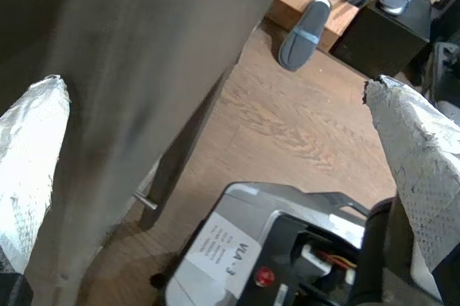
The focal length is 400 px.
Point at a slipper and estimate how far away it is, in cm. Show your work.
Location: (300, 43)
Endpoints: (284, 68), (328, 1)
Span in pixels = √((328 - 284)² + (68 - 1)²) = 80 px
Physical span ≈ 27.8 cm
Distance from the camera = focal length · physical span / span in pixels = 400 · 27.8 / 80 = 139.0 cm
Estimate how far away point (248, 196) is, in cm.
72.4
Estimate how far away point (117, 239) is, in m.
0.839
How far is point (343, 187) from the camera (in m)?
1.148
